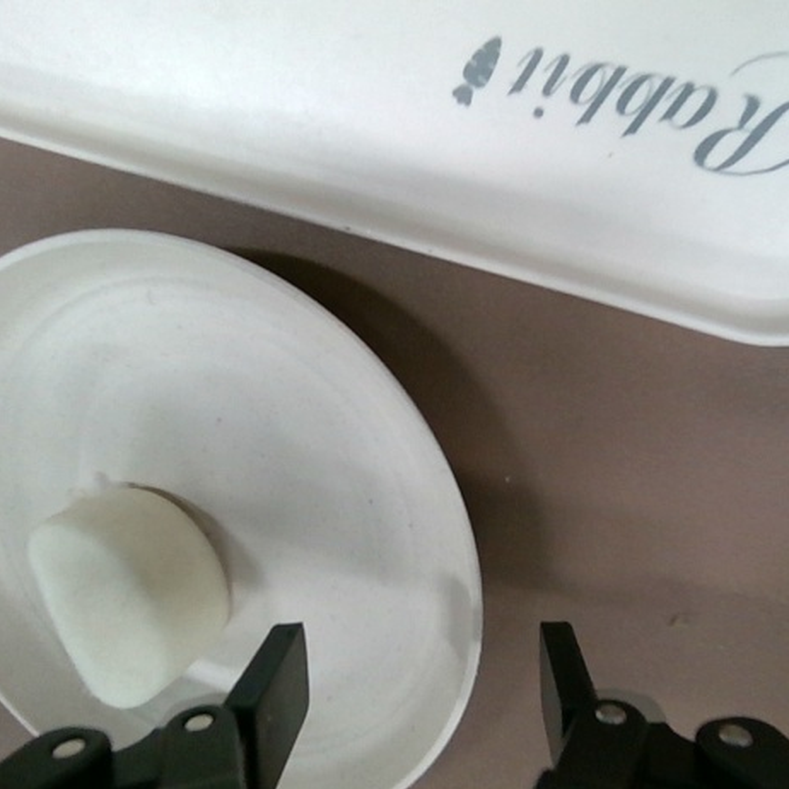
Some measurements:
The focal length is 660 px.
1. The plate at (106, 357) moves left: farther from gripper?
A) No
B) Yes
B
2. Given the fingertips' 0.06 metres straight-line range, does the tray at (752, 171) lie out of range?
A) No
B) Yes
B
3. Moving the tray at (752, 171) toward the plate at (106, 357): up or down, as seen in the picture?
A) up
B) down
B
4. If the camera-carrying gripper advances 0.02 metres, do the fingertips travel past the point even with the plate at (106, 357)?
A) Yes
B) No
B
